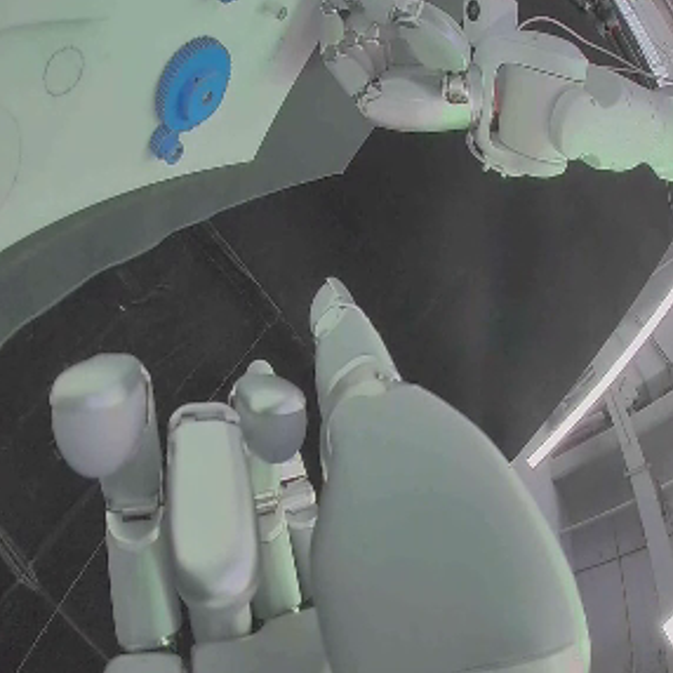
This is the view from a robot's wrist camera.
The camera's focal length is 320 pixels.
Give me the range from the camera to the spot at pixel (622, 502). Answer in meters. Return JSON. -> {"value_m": 1.834}
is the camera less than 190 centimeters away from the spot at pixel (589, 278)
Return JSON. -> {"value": true}
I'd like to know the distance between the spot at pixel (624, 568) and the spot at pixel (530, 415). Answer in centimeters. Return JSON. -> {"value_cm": 199.4}
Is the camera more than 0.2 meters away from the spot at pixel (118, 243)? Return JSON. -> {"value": true}
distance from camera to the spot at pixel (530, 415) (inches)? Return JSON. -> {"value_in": 46.4}
